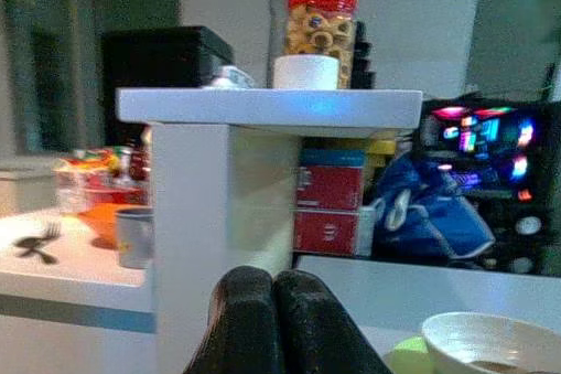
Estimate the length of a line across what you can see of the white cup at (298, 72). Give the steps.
Actual size: about 7.9 cm
Edge pixels: (273, 72), (338, 72)
Apparent size = 338 - 273 = 65 px
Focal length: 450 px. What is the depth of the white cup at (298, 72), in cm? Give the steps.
Distance = focal length * actual size / apparent size = 450 * 7.9 / 65 = 54.7 cm
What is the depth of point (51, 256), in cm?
72.0
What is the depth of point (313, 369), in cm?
6.4
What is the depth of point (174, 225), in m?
0.515
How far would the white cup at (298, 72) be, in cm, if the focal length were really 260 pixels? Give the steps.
Distance = focal length * actual size / apparent size = 260 * 7.9 / 65 = 31.6 cm
